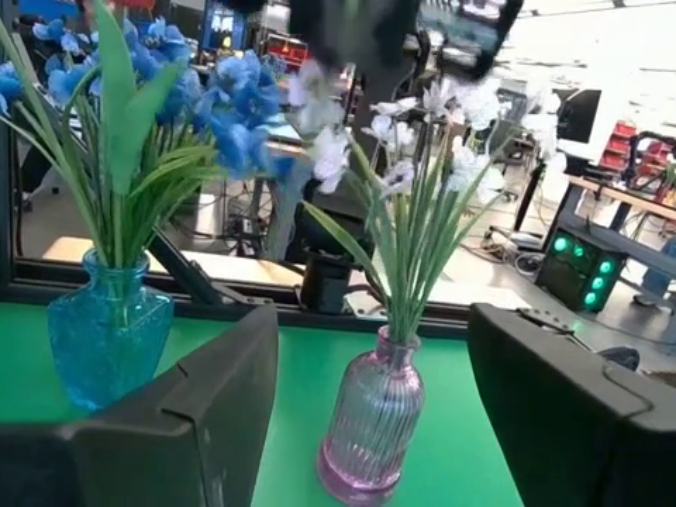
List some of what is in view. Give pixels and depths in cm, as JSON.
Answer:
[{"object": "blue vase", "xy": [109, 338], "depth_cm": 31.8}]

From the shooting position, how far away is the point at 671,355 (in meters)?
2.831

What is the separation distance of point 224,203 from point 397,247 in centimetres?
307.1

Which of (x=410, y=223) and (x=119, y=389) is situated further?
(x=119, y=389)

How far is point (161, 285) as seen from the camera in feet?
1.728

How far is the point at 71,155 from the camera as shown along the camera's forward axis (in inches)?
11.35

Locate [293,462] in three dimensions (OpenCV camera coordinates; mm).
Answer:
(-35, 163, 354)

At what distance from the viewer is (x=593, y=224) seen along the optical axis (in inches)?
136.23

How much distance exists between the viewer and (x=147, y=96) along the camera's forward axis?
25.0cm

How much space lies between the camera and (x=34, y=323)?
1.417ft

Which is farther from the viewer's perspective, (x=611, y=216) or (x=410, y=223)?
(x=611, y=216)

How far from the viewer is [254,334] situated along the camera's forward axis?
86 millimetres

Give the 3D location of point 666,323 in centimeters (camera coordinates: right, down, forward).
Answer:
(234.5, 49.7, 331.1)

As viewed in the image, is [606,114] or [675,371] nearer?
[675,371]

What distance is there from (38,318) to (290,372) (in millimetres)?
255

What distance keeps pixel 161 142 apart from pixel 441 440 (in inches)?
13.57

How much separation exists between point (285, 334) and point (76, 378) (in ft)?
0.765

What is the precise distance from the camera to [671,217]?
2935 millimetres
